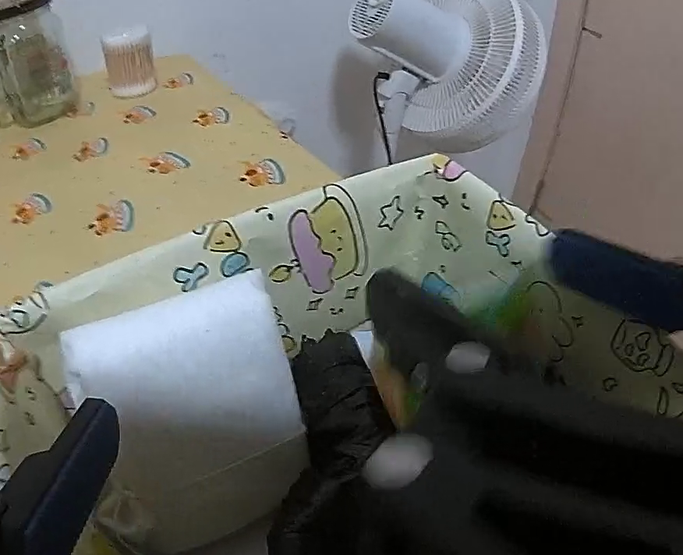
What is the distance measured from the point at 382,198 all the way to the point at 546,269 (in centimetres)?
6.8

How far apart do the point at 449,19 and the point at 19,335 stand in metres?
0.65

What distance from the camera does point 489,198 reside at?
181 mm

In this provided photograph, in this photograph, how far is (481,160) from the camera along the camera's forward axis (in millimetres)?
1145

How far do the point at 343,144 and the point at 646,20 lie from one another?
0.71 m

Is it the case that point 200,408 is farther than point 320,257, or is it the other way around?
point 320,257

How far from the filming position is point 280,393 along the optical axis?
0.15m

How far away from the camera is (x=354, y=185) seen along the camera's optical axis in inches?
6.99

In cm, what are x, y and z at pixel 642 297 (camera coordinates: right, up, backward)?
(8.2, -0.5, -11.2)

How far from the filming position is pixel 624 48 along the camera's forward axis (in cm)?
81.4

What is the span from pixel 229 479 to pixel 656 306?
0.14 metres

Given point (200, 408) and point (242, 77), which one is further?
point (242, 77)

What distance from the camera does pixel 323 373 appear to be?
0.17 metres

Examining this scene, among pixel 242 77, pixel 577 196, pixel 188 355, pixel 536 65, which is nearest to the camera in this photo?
pixel 188 355

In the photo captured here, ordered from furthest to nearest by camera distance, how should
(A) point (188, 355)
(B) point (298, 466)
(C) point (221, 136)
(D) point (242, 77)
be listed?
(D) point (242, 77) → (C) point (221, 136) → (B) point (298, 466) → (A) point (188, 355)

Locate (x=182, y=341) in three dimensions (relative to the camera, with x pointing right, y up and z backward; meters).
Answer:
(-0.046, -0.019, -0.136)

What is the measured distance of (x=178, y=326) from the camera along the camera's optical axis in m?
0.14

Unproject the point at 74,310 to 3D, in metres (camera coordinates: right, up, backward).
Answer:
(-0.081, -0.010, -0.130)

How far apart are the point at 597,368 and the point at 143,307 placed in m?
0.16

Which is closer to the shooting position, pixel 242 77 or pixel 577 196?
pixel 242 77

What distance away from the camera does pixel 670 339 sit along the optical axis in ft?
0.42

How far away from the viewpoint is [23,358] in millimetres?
122

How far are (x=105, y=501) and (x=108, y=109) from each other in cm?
43.3
